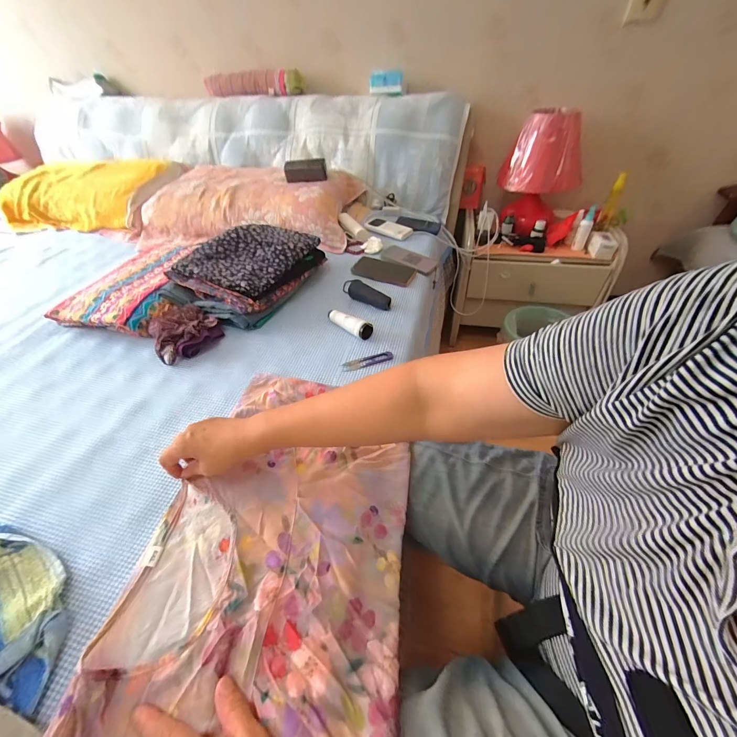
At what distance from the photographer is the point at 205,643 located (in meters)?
0.315

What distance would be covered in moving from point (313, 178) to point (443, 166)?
1.442ft

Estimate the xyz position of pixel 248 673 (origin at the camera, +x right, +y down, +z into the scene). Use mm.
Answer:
(-114, 290, 301)

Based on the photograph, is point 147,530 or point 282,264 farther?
point 282,264

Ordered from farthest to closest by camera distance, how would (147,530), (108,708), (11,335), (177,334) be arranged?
(11,335), (177,334), (147,530), (108,708)

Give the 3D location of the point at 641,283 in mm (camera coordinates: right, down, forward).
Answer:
(1245, -385, 1444)

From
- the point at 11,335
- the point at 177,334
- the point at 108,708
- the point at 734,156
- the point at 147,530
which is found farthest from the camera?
the point at 734,156

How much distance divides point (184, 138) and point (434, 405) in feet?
4.940

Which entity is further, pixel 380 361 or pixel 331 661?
pixel 380 361

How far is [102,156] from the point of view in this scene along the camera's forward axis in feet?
4.307

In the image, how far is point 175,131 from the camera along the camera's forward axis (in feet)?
3.990

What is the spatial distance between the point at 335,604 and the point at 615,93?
5.127ft

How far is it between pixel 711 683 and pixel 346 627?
0.285m

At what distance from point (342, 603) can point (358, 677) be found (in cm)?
6.3

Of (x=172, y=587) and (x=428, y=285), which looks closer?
(x=172, y=587)

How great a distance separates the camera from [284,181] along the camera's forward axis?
1.004 metres

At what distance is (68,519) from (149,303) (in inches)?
16.50

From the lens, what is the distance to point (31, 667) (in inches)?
11.96

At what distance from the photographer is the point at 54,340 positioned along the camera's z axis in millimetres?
655

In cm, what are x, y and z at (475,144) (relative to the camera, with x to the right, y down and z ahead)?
(38.6, -80.5, 114.2)

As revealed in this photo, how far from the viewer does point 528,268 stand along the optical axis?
1.098m

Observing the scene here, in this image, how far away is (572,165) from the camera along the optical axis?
1029 mm

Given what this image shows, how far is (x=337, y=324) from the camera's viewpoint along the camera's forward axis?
69.6 cm
